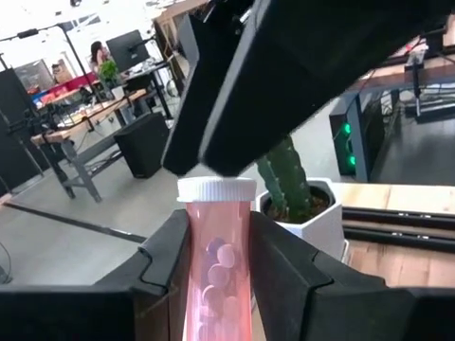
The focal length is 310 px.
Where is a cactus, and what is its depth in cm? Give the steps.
Position in the image: (279, 165)
Edges: (268, 190), (305, 175)
Span in pixels = √((305 − 268)² + (190 − 175)²) = 40 px
Actual span ≈ 6.1 cm
Distance from the camera = focal length × actual span ÷ span in pixels = 310 × 6.1 ÷ 40 = 47.3 cm
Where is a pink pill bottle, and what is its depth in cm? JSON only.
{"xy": [217, 198], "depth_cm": 9.5}
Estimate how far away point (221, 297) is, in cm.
9.3
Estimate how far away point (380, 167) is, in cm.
195.5
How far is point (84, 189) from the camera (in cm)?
367.7
